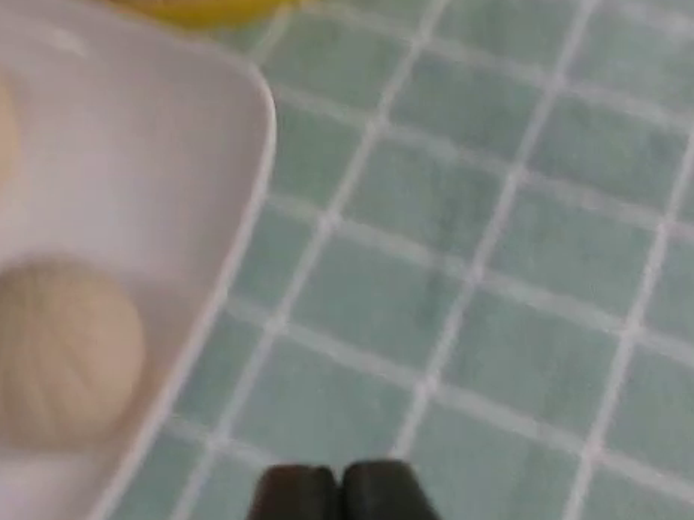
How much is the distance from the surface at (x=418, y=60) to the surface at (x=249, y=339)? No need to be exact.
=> ~5 in
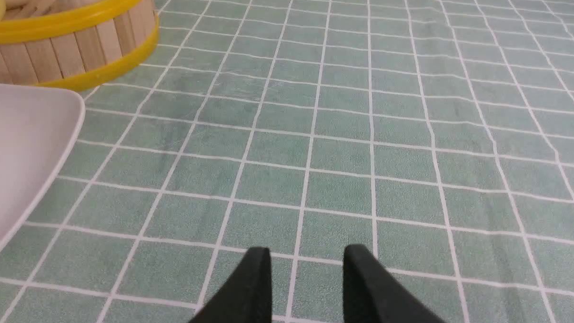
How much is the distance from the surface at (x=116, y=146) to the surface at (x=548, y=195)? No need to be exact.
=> ~13 in
